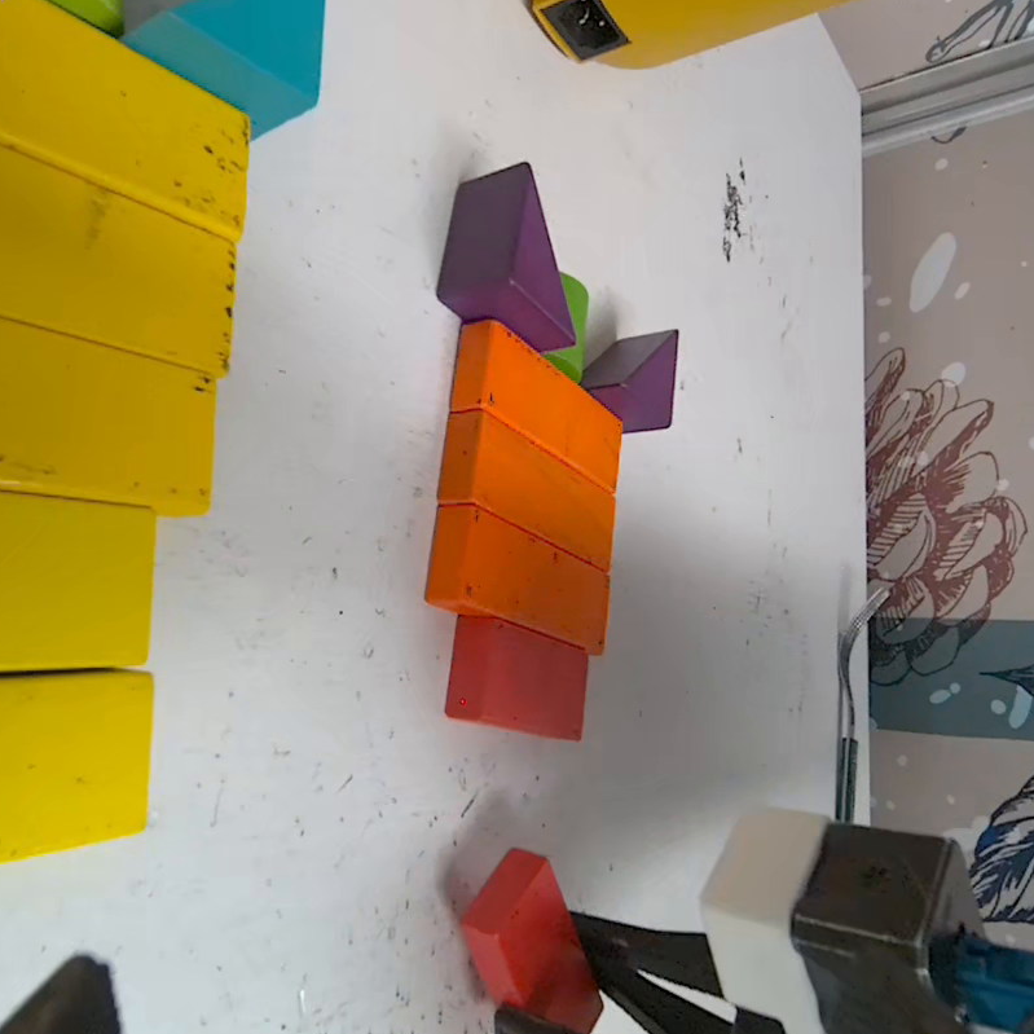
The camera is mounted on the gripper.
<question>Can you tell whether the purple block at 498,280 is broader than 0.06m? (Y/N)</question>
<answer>N</answer>
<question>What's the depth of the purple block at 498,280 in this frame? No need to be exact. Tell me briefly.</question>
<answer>It's about 0.27m away.</answer>
